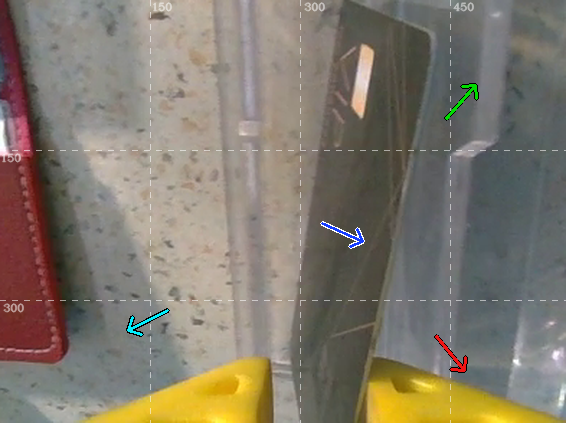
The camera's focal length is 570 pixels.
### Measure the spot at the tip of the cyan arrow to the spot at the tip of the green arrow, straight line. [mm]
113

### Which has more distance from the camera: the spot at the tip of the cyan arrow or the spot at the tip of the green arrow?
spot at the tip of the cyan arrow

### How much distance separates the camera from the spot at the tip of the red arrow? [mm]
145

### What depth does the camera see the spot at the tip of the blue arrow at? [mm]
86

